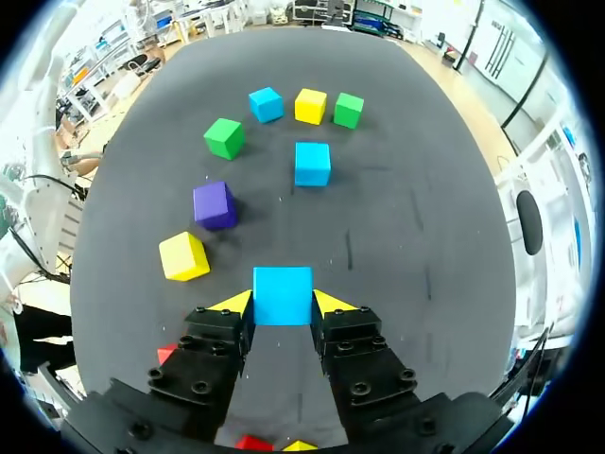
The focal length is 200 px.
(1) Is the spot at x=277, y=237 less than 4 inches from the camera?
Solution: No
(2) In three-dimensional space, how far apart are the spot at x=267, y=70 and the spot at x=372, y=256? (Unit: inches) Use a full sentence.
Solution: Taking depth into account, the spot at x=267, y=70 and the spot at x=372, y=256 are 12.8 inches apart.
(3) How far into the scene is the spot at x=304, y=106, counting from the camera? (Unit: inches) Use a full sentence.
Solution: The spot at x=304, y=106 appears at a camera distance of 7.8 inches.
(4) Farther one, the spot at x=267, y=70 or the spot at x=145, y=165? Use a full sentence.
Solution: Between the spot at x=145, y=165 and the spot at x=267, y=70, the one that lies farther from the camera is the spot at x=267, y=70.
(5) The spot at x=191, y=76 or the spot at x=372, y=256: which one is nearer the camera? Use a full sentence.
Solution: Comparing the spot at x=191, y=76 with the spot at x=372, y=256, the nearer to the camera is the spot at x=372, y=256.
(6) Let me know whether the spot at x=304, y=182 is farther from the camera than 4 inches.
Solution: Yes
